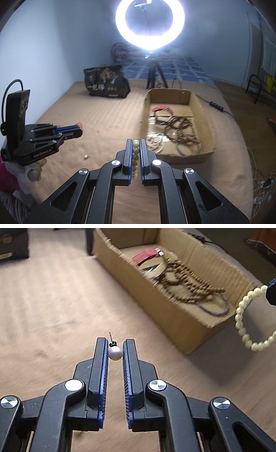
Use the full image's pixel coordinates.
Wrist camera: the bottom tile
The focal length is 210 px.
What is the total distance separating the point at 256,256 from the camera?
1.365m

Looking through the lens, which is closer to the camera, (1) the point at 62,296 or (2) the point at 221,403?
(2) the point at 221,403

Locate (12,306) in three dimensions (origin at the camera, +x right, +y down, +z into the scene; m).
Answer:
(-0.173, -0.040, 0.248)

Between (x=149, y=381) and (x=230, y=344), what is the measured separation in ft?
0.813

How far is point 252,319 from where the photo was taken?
13.64 inches

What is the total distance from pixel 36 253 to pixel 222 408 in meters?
0.383

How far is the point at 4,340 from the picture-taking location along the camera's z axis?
217mm

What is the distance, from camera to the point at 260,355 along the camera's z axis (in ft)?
0.983

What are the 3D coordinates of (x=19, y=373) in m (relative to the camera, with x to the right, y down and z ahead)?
(-0.127, 0.043, 0.202)

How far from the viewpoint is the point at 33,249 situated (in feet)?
1.091

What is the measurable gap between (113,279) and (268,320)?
31.3 cm

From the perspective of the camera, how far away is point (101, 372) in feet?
0.307

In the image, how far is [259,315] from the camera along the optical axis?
1.179 feet

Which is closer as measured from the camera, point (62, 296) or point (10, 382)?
point (10, 382)

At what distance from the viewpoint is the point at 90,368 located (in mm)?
96

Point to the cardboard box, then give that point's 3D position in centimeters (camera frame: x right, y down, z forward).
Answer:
(180, 329), at (5.1, -1.2, 24.6)

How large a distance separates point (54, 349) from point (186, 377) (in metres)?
0.161

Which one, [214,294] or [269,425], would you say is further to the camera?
[214,294]

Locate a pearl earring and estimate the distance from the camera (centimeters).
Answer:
(115, 353), 13.7 centimeters
